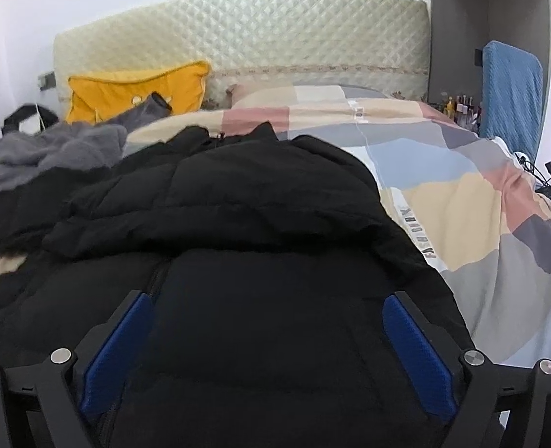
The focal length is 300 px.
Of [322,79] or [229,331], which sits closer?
[229,331]

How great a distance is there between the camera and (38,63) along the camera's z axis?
1.055 m

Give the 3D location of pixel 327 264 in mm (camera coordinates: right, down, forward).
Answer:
(55, 43, 313)

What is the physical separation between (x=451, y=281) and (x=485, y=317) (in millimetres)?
72

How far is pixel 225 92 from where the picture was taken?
1133mm

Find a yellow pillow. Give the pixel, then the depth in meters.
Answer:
[136, 89], 0.991 meters

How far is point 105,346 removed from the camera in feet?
0.248

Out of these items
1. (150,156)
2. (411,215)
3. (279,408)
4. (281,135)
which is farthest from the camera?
(281,135)

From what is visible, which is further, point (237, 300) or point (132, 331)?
point (237, 300)

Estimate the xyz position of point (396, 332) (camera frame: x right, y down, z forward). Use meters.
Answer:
(0.047, 0.042, 0.104)

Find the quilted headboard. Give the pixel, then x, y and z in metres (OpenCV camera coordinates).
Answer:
[243,30], at (-0.122, -0.769, 1.016)

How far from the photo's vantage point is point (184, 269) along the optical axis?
0.919 ft

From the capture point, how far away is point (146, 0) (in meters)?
0.962

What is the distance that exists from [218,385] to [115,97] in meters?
1.170

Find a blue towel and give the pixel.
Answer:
(511, 89)

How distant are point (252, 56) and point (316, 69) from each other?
263 millimetres

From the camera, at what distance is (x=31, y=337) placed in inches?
7.70

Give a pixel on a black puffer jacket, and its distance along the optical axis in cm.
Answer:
(248,255), 30.8 cm

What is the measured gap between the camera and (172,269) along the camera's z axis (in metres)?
0.279

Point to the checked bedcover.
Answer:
(526, 274)

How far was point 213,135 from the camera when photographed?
2.540 ft

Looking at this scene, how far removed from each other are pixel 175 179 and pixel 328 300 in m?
0.237
